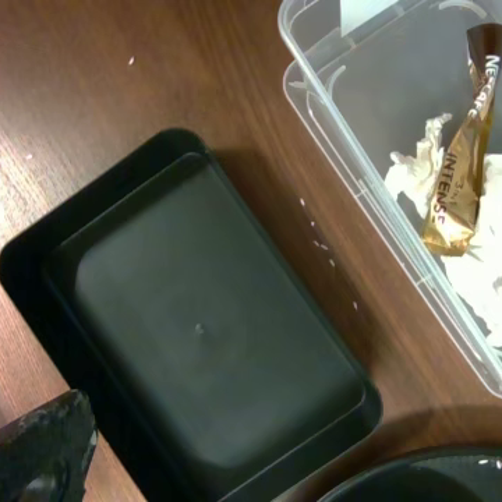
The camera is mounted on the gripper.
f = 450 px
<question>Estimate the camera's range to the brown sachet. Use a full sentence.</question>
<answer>The distance from the camera to the brown sachet is 332 millimeters.</answer>
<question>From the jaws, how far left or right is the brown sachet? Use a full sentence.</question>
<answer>The side-to-side move that centers the gripper on the brown sachet is 98 millimeters to the right.</answer>
